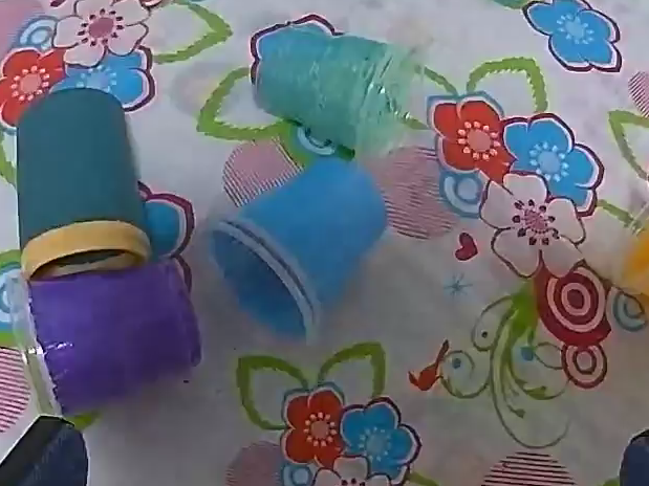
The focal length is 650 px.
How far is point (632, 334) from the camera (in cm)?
35.9
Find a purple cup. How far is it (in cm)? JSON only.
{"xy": [119, 336], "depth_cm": 26.3}
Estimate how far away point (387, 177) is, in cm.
38.6
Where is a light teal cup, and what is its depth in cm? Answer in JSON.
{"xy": [339, 90], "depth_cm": 34.3}
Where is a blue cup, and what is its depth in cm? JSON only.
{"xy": [297, 242], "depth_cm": 28.7}
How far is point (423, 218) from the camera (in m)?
0.38
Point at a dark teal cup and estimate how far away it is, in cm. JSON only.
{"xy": [77, 179], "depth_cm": 29.8}
